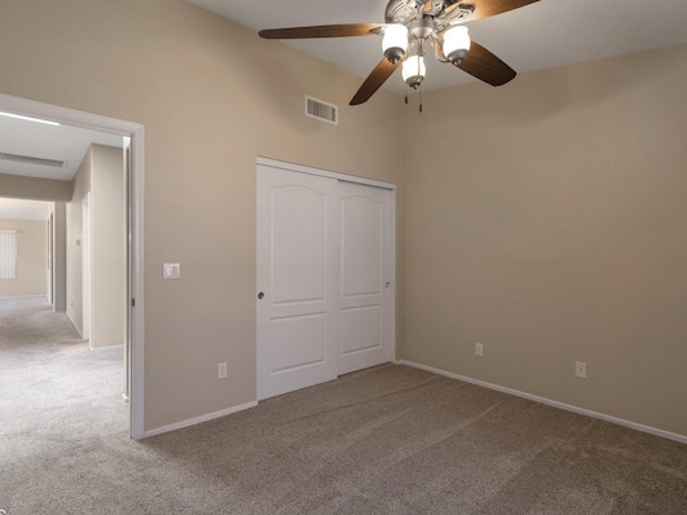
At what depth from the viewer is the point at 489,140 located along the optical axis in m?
3.83

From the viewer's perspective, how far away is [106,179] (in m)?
5.05

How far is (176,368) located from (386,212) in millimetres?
2705

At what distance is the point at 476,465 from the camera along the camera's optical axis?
7.88 ft

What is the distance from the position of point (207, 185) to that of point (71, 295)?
5.95 m

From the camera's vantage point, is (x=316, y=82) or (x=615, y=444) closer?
(x=615, y=444)

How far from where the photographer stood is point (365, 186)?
13.9ft

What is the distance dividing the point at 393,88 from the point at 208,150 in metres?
2.26

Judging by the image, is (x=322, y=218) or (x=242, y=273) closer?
(x=242, y=273)

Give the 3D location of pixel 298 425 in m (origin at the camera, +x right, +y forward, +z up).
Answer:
(-0.34, 2.87, -1.23)

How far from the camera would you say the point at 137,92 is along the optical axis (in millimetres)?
2557

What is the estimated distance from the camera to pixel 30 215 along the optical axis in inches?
429

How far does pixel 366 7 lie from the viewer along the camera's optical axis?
8.78ft

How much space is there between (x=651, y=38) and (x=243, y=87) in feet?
9.72

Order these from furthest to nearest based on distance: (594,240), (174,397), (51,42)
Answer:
(594,240)
(174,397)
(51,42)

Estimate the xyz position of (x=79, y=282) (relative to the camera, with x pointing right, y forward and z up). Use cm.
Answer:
(-438, 637, -42)

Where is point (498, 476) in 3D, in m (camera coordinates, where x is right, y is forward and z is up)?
(0.89, 2.29, -1.26)

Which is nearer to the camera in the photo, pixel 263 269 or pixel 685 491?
pixel 685 491

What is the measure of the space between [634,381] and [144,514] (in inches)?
134

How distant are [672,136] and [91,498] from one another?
432cm

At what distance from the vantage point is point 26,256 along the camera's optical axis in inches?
449

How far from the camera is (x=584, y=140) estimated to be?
3.32m

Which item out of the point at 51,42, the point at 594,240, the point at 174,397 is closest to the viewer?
the point at 51,42
